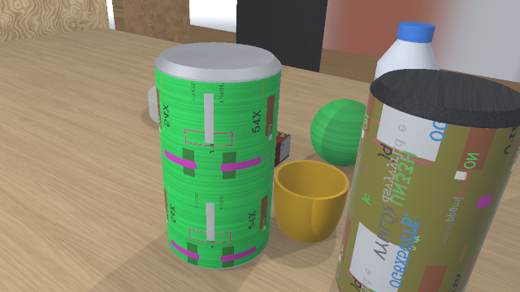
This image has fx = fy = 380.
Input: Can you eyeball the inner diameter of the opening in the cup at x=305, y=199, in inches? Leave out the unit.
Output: 1.8
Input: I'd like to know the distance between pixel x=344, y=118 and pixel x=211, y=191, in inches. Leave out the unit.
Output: 6.2
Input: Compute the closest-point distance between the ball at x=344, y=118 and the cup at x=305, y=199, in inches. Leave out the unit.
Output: 1.9
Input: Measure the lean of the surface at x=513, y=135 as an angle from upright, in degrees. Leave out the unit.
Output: 0
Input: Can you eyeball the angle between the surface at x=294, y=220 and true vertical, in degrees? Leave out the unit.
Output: 6
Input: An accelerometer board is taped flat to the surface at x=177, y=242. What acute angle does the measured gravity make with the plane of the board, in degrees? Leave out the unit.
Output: 0
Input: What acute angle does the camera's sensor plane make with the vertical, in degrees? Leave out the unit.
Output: 27
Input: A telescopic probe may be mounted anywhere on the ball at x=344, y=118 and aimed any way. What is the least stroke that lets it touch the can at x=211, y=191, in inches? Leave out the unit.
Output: 3.4
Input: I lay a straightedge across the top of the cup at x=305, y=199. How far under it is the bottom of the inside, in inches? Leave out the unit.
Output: 1.3
